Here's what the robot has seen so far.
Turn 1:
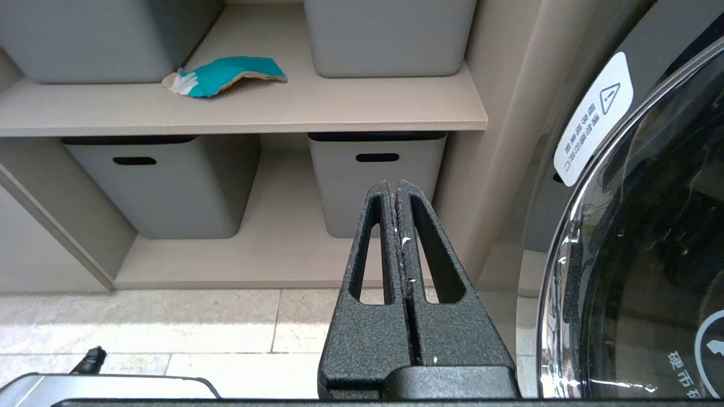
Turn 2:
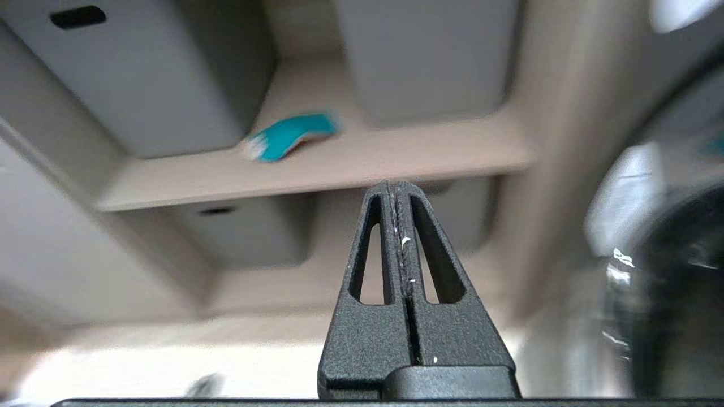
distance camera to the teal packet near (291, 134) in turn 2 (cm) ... 62.5
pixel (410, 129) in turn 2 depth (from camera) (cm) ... 60.8
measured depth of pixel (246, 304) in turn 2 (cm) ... 92.3
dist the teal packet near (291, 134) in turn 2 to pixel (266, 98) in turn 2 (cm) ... 18.6
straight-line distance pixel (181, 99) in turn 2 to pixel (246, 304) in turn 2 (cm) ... 54.4
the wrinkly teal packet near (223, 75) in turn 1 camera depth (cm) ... 54.7
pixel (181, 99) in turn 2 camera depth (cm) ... 58.1
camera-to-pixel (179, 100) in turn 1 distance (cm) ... 54.0
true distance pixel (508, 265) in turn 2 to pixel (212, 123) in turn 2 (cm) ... 60.8
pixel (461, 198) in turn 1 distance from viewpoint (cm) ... 63.3
